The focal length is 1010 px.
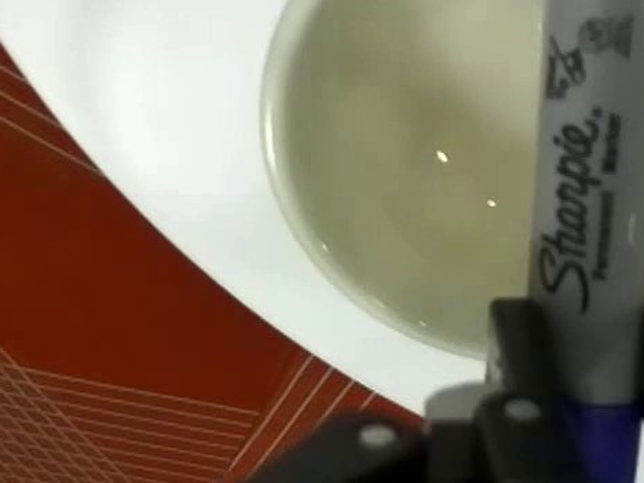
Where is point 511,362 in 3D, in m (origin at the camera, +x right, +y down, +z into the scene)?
(0.027, 0.017, 0.143)

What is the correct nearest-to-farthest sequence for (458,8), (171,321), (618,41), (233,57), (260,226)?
(618,41) < (458,8) < (233,57) < (260,226) < (171,321)

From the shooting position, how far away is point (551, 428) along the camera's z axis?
12.1 cm

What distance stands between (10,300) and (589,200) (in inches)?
23.34

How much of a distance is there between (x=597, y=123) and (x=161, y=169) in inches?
7.78

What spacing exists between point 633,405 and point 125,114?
0.669 ft

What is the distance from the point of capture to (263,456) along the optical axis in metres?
0.729

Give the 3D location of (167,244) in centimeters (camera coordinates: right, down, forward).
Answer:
(-9.7, 0.2, 64.9)

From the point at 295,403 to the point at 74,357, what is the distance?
154mm

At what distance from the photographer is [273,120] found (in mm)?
231

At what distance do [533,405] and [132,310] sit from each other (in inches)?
22.55

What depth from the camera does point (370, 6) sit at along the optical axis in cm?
23.6

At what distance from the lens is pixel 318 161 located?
249 mm

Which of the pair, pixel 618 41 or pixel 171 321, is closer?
pixel 618 41

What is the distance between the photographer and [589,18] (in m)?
0.152

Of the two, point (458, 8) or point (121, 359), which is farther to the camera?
point (121, 359)

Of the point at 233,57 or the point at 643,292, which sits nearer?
the point at 643,292

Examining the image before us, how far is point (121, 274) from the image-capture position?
26.12 inches

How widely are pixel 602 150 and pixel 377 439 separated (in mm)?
64

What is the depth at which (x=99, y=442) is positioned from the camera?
0.751 m

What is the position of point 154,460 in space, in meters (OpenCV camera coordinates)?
(-0.121, 0.161, 0.750)

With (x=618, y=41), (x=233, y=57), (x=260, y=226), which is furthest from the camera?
(x=260, y=226)

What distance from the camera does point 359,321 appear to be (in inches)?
13.64
